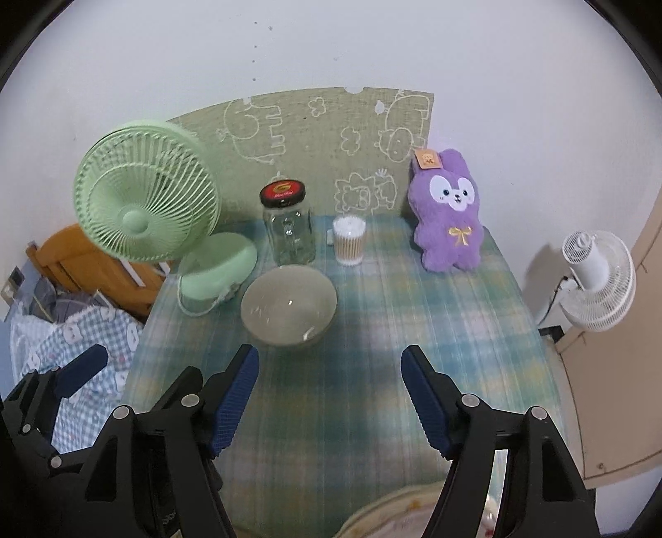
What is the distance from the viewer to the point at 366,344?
1.140 feet

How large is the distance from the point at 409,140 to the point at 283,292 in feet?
1.14

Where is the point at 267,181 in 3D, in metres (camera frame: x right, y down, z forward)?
(-0.121, -0.202, 0.464)

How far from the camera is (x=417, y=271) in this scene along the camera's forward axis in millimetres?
430

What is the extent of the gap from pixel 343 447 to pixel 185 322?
12.61 inches

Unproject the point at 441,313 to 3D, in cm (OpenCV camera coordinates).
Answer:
(17.6, 4.6, 37.1)

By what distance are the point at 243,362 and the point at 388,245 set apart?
0.42 meters

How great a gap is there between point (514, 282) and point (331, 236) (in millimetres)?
377

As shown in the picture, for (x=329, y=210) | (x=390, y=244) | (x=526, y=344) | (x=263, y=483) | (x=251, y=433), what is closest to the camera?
(x=263, y=483)

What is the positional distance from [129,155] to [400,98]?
407 mm

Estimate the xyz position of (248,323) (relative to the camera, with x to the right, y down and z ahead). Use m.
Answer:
(-0.100, 0.049, 0.302)

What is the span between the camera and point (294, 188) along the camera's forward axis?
368 mm

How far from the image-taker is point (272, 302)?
0.36 m

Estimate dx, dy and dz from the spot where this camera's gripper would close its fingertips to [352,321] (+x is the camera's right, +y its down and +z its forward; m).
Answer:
(0.033, 0.020, 0.244)

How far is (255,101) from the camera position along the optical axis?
341 mm

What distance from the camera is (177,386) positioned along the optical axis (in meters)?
0.11

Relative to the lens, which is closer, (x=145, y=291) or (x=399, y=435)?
(x=399, y=435)

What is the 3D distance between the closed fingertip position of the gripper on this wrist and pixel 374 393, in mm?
208

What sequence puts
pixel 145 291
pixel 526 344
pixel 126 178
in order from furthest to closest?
1. pixel 145 291
2. pixel 526 344
3. pixel 126 178

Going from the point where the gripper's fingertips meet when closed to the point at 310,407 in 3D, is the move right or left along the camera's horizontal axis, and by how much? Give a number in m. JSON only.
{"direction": "left", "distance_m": 0.024}

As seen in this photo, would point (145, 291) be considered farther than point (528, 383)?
Yes

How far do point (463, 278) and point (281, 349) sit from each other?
331mm

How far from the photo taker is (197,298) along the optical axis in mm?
416

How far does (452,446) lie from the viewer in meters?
0.06

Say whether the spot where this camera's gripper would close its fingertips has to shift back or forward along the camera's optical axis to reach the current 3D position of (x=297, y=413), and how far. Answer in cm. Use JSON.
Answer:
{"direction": "forward", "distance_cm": 15.9}

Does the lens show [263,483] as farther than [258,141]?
No

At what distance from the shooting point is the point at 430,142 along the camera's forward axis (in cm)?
39.2
